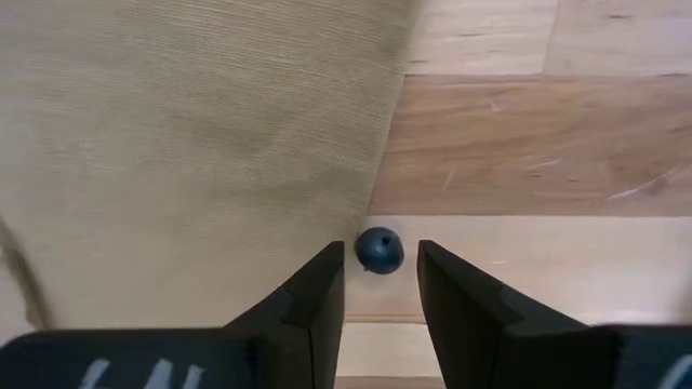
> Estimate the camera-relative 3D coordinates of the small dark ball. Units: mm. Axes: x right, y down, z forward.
(8, 15, 112)
